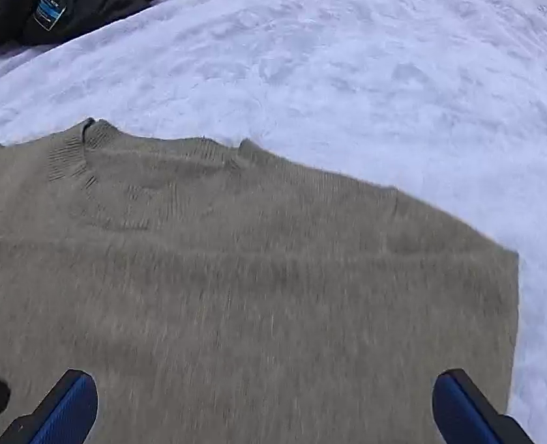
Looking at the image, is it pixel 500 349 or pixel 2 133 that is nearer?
pixel 500 349

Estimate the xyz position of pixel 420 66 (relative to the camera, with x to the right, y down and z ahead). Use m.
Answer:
(0.155, -0.167, 0.384)

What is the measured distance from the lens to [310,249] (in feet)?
0.687

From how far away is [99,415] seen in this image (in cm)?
14.6

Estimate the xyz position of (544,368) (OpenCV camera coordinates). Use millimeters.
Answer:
(140, 72, 161)

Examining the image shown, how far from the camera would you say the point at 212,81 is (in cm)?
34.6

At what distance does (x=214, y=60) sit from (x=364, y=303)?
295mm

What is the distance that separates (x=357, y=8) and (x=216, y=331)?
0.528 metres

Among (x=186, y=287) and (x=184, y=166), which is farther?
(x=184, y=166)

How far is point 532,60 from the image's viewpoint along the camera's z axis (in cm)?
43.3

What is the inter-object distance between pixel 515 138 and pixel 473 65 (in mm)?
148

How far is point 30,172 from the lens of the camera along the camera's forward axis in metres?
0.261

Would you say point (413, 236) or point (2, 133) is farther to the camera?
point (2, 133)

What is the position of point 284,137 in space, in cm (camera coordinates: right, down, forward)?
(0.8, -6.3, 29.2)

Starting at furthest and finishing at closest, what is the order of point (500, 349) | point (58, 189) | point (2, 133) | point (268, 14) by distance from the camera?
point (268, 14) > point (2, 133) > point (58, 189) > point (500, 349)

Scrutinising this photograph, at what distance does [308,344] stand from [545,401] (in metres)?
0.126

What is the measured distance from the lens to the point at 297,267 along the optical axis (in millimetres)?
198

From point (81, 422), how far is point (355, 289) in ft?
0.451

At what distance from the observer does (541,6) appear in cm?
70.2

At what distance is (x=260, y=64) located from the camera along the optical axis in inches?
14.37

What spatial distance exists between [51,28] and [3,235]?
1.304 feet

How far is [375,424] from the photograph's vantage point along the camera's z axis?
0.140 m

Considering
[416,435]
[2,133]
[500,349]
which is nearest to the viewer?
[416,435]
